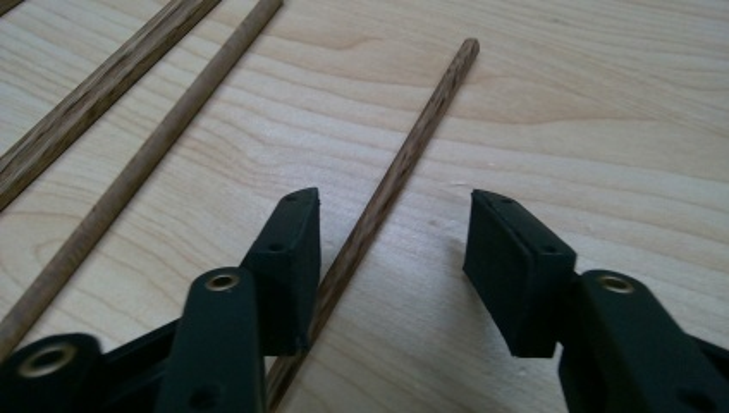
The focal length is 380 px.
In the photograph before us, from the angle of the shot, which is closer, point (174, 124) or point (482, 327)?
point (482, 327)

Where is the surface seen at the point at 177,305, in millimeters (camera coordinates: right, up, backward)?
(-53, -29, -107)

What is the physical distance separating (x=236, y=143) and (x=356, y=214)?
0.05 metres

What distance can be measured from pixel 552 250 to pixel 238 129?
111mm

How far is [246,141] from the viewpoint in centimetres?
13.4

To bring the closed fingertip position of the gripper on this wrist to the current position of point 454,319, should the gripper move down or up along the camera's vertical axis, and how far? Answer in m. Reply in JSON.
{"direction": "down", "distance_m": 0.025}

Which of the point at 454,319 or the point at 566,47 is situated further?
the point at 566,47

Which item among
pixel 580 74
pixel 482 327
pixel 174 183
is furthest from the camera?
pixel 580 74

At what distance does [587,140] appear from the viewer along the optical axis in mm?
131

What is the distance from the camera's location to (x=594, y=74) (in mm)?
147

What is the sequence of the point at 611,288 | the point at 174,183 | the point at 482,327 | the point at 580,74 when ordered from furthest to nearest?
the point at 580,74
the point at 174,183
the point at 482,327
the point at 611,288

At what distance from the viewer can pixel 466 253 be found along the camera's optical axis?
0.358ft

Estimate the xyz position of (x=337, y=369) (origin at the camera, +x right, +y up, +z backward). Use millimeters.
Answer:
(-7, -43, -98)

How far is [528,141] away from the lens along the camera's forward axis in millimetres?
131

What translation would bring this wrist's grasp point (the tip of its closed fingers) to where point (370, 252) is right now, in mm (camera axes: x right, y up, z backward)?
(-7, -7, -1)

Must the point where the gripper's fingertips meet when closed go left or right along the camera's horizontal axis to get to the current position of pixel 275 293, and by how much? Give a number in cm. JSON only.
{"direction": "left", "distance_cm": 2.6}

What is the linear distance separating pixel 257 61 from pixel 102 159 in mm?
69

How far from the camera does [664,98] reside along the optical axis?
0.459 ft

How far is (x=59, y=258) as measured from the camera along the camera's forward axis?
11.4cm

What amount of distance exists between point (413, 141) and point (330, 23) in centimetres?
7.3

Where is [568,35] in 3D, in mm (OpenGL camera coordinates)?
(87, 73, -158)

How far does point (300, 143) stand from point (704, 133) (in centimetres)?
14.4

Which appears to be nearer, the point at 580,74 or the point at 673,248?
the point at 673,248

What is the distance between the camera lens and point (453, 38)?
158mm

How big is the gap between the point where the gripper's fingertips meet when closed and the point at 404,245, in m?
0.007

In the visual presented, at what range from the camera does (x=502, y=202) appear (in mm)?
88

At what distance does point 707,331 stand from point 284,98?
150 mm
